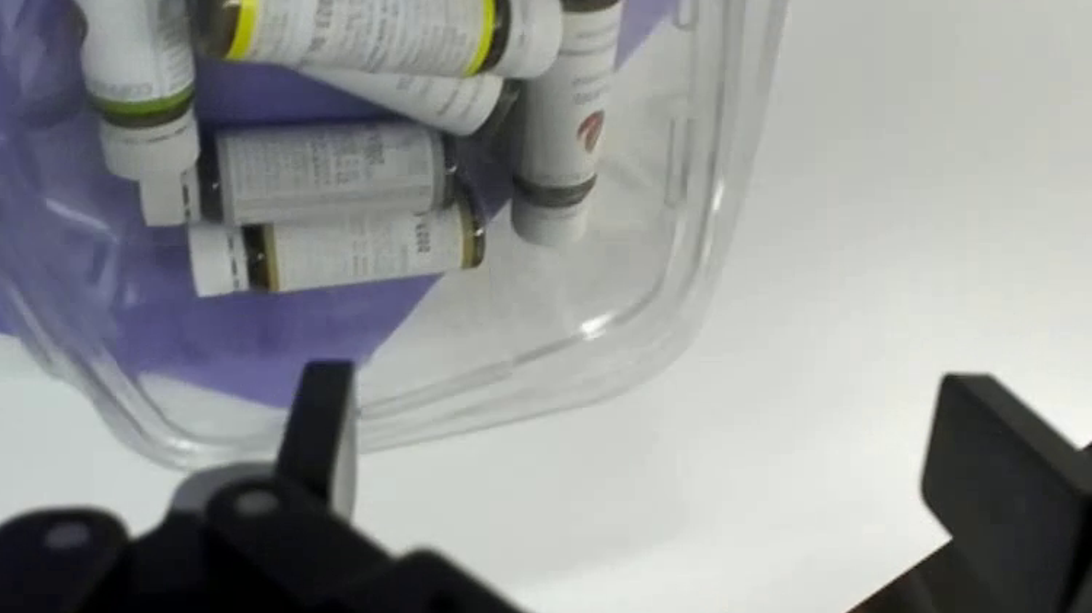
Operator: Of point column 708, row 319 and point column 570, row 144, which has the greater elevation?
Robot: Point column 570, row 144.
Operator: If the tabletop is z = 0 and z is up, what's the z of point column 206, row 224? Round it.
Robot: 2 centimeters.
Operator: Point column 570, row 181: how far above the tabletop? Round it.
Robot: 3 centimeters.
